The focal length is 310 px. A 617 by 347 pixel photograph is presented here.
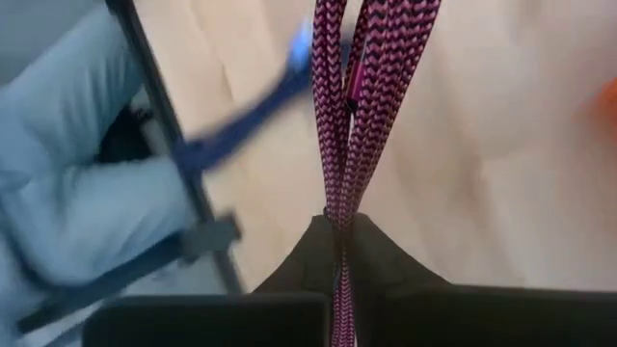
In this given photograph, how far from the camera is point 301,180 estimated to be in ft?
0.753

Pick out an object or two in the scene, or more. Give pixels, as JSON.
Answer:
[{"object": "cable", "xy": [360, 106]}]

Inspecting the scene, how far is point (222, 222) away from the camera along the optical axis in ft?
0.823

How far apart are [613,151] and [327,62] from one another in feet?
0.575

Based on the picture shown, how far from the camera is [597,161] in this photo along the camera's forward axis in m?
0.167

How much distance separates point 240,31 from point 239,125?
0.227ft

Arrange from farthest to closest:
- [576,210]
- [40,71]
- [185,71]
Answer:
[40,71], [185,71], [576,210]

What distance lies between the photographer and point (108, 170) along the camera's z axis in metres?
0.593

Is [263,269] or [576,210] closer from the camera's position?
[576,210]

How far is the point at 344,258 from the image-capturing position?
89 millimetres

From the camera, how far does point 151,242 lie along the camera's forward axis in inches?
23.86

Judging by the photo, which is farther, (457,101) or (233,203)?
(233,203)

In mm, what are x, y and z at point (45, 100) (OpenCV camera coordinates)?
(-465, -134, 553)

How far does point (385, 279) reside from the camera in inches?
2.50

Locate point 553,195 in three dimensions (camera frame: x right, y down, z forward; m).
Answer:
(0.141, 0.011, 0.177)

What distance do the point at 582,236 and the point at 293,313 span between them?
21.2 centimetres

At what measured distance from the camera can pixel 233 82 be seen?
0.774 ft

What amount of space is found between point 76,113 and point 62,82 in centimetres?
5.8
